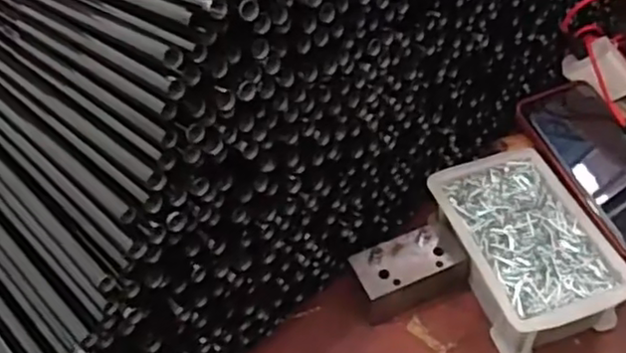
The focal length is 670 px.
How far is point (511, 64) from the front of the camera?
55.8 centimetres

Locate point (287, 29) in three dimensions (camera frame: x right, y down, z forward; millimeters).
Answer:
(-15, -84, 379)

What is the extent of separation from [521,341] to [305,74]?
239 mm

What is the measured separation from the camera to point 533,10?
0.54 m

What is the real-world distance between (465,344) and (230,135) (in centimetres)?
23.1

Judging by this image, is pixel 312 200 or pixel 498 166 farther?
pixel 498 166

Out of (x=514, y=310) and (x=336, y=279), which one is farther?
(x=336, y=279)

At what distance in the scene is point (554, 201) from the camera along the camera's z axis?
1.615 feet

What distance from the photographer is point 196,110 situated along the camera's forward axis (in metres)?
0.36

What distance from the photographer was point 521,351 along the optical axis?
1.502 feet

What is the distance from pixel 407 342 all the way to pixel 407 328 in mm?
13

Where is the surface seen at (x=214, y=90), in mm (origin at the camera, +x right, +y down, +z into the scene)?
(-53, -46, 360)

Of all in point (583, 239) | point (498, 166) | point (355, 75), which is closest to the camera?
point (355, 75)

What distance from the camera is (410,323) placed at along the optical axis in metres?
0.49

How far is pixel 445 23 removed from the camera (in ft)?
1.54

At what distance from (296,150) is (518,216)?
0.596 ft

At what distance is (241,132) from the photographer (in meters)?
0.39

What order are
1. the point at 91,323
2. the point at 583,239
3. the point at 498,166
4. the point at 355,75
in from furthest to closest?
the point at 498,166 > the point at 583,239 > the point at 355,75 > the point at 91,323

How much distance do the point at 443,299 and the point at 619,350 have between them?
12.6cm

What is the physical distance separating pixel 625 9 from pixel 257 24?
17.97 inches

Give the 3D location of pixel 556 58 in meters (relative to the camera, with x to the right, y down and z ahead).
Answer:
(0.226, -0.110, 0.607)

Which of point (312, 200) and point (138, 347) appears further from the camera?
point (312, 200)

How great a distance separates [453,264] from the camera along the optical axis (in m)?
0.48
